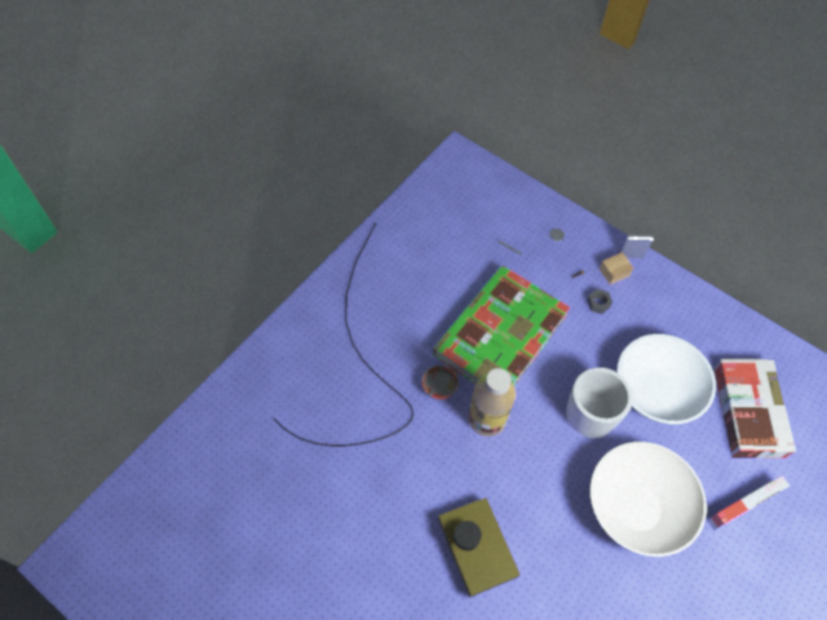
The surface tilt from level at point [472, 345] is 0 deg.
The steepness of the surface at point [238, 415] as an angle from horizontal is 0 deg.
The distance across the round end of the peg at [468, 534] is 3 cm.
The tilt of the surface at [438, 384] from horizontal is 0 deg.
